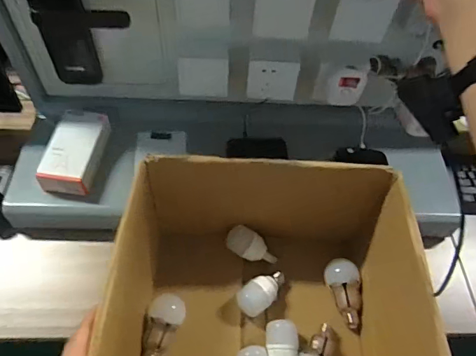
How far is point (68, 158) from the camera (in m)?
0.73
